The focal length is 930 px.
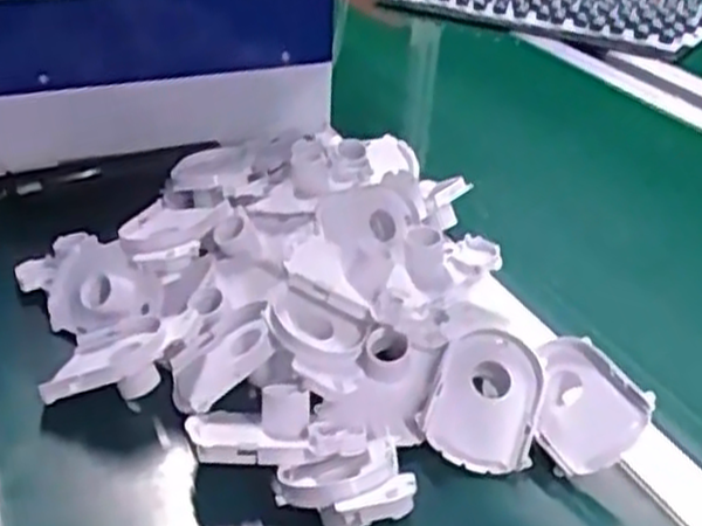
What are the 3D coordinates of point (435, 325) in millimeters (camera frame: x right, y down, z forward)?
(52, 39, 576)

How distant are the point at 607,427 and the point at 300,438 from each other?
0.572 ft

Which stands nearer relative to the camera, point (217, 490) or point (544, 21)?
point (217, 490)

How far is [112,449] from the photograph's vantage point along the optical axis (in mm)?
558

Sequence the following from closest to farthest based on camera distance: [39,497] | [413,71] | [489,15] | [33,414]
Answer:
[39,497] < [33,414] < [489,15] < [413,71]

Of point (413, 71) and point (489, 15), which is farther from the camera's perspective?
point (413, 71)

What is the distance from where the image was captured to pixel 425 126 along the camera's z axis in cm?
166.4

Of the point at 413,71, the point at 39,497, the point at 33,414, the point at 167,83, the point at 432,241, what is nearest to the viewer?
the point at 39,497

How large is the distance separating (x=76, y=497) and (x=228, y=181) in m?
0.282

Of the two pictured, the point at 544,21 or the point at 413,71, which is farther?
the point at 413,71

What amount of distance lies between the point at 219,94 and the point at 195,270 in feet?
0.827

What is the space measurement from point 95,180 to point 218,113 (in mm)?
135

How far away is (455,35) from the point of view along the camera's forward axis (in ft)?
4.793

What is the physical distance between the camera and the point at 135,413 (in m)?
0.575

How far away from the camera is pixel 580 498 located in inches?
20.92

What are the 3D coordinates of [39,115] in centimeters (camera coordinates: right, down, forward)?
(-25.5, -12.1, 75.5)

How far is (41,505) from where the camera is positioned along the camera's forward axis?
50.0 centimetres

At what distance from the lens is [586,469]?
530 mm

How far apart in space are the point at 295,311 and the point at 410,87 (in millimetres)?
1069

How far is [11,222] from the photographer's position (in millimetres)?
752

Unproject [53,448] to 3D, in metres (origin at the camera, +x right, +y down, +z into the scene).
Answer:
(-0.176, 0.110, 0.546)

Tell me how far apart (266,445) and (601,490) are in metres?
0.193

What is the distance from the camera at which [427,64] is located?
153.4 centimetres
